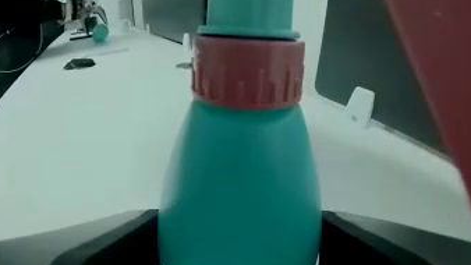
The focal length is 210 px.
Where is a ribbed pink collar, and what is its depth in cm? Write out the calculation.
Location: (248, 73)
Edges: (245, 109), (249, 38)
Size in the image = sqrt((249 - 245)^2 + (109 - 38)^2) = 71 px
Physical size ≈ 2.2 cm
Distance = focal length * physical size / size in the image = 210 * 2.2 / 71 = 6.5 cm
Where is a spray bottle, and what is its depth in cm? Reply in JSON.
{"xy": [238, 207], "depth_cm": 6.7}
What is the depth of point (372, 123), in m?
0.299
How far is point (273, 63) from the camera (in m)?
0.066
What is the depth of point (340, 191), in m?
0.187
